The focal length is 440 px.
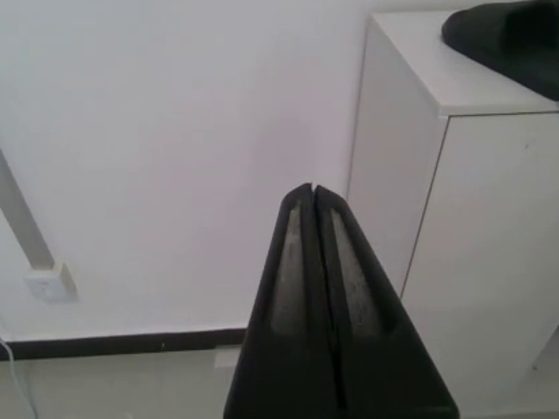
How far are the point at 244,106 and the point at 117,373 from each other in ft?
1.97

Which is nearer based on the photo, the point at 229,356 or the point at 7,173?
the point at 7,173

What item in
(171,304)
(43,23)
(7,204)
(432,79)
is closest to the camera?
(432,79)

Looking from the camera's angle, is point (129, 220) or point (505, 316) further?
point (129, 220)

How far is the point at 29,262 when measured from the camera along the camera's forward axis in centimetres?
69.7

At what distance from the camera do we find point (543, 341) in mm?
571

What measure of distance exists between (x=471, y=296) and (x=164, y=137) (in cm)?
43.5

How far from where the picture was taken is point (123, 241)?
709 mm

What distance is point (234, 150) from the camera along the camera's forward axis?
0.63 metres

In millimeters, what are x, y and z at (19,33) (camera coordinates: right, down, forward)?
(-301, -204, 505)

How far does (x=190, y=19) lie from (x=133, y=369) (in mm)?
668

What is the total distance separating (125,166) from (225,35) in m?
0.23

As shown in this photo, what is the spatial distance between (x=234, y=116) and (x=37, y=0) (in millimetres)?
258

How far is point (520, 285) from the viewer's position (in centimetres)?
48.4

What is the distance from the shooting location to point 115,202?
0.66 m

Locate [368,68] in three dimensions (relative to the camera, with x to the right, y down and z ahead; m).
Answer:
(0.105, -0.168, 0.527)

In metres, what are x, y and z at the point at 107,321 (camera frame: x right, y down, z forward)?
(-0.328, 0.212, 0.826)

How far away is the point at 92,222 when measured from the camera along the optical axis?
68.0 cm

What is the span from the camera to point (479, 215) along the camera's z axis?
1.329ft

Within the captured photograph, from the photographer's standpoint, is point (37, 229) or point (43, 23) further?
point (37, 229)

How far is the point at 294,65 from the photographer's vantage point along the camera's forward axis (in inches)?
22.11

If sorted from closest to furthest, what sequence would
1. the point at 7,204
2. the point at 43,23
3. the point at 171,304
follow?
the point at 43,23
the point at 7,204
the point at 171,304

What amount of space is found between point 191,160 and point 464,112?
0.40 metres
